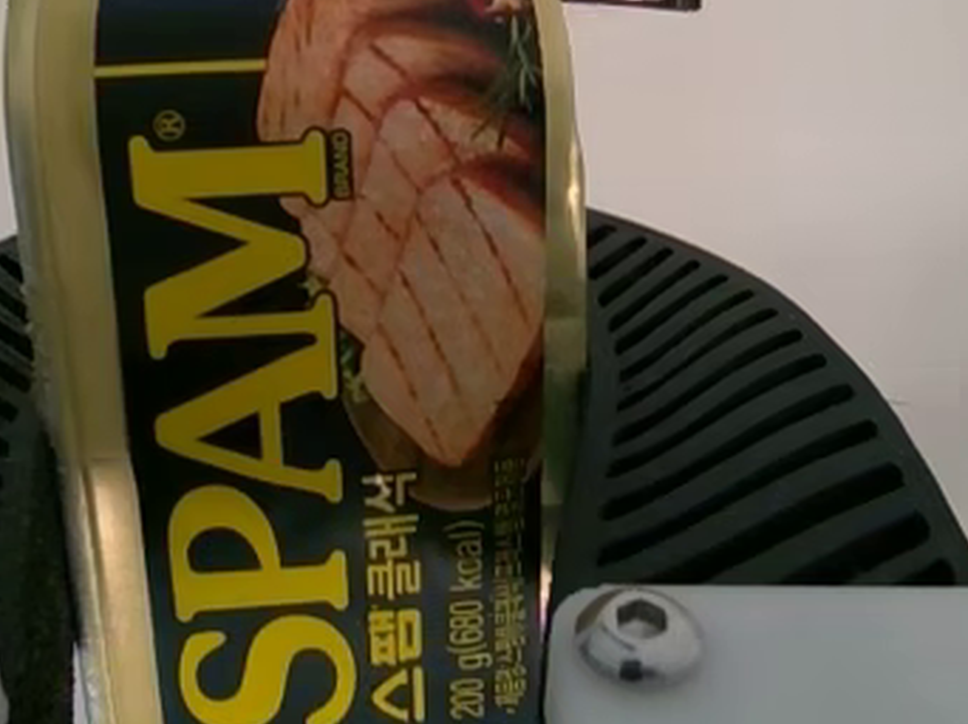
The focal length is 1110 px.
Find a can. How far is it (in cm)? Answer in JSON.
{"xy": [332, 403], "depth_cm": 9.7}
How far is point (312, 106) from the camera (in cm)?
9.4
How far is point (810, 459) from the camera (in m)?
0.090
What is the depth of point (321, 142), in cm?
9.5
